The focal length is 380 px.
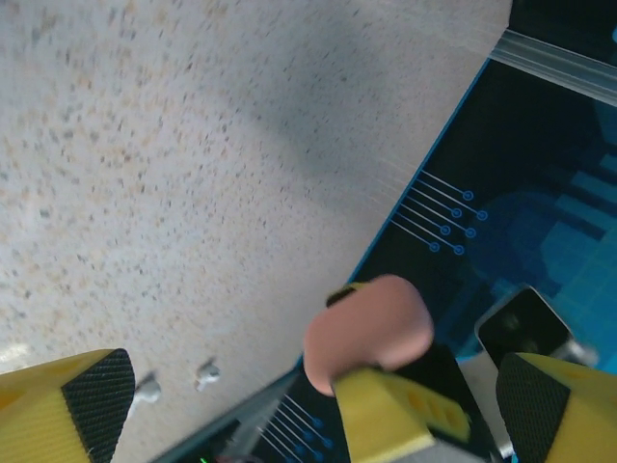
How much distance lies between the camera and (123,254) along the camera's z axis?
0.660 feet

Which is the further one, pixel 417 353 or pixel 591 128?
pixel 591 128

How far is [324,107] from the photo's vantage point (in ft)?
0.939

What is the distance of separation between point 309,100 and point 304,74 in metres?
0.024

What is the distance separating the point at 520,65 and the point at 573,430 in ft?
2.388

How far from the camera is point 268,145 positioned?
25.5cm

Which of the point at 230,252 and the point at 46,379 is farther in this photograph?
the point at 230,252

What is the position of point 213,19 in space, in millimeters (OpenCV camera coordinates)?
(-42, -94, 166)

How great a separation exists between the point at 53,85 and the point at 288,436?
2.662 ft

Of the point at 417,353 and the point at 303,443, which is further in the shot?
the point at 303,443

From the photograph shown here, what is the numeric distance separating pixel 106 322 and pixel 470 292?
1.999 feet

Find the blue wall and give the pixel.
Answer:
(501, 222)

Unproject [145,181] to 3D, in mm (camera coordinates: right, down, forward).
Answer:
(-81, -24, 186)

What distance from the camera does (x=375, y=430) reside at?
0.458 ft

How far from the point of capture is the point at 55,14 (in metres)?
0.120

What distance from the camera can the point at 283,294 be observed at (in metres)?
0.445

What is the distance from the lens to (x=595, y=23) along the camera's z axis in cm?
51.6

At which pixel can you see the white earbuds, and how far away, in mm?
(204, 371), 365 mm

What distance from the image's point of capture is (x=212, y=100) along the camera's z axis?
0.631 feet
